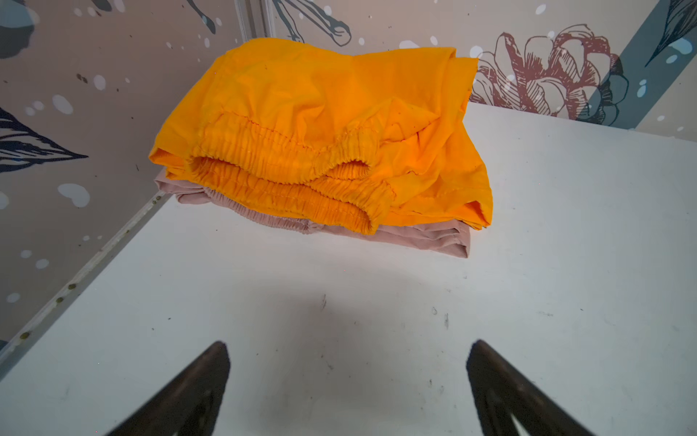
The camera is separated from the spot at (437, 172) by 245 mm.
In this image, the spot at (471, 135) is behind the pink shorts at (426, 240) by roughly 126 mm.
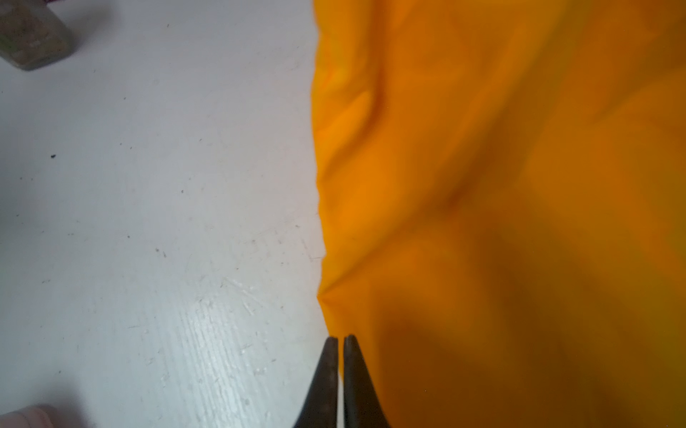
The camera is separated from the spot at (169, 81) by 222 mm.
